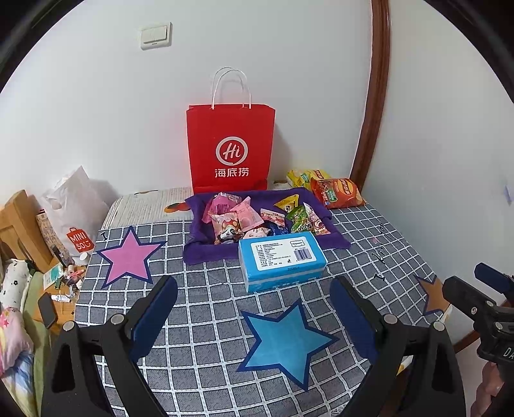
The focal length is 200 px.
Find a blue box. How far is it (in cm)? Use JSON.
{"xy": [293, 258], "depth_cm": 35.2}
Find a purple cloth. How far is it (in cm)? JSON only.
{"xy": [200, 249], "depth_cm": 38.7}
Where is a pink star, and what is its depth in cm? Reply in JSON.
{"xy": [127, 258], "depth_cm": 38.2}
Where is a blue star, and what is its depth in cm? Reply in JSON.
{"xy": [286, 344], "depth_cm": 27.3}
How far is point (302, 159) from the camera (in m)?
0.71
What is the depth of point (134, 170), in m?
0.55
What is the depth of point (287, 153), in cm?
67.6
